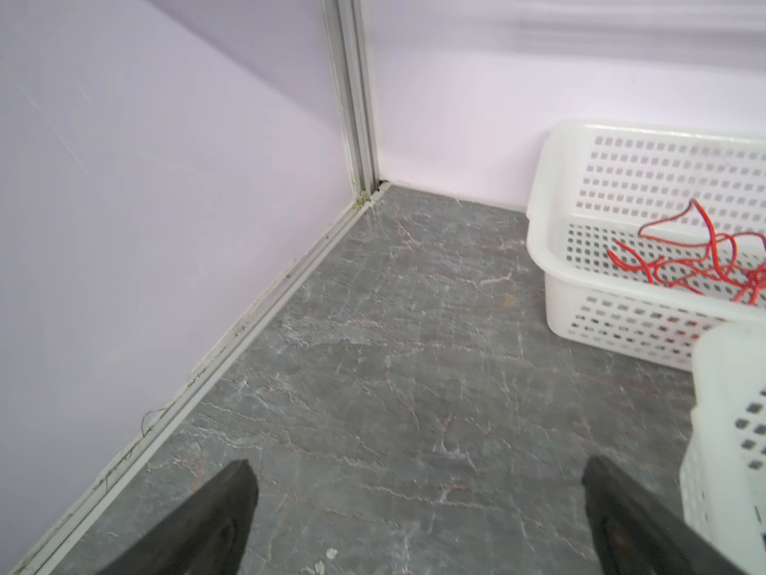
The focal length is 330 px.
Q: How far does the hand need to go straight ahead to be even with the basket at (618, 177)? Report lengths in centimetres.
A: ~33.5 centimetres
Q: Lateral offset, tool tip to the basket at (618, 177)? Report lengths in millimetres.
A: right 243 millimetres
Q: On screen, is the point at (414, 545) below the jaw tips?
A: yes
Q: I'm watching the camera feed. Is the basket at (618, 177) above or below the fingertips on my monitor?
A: above
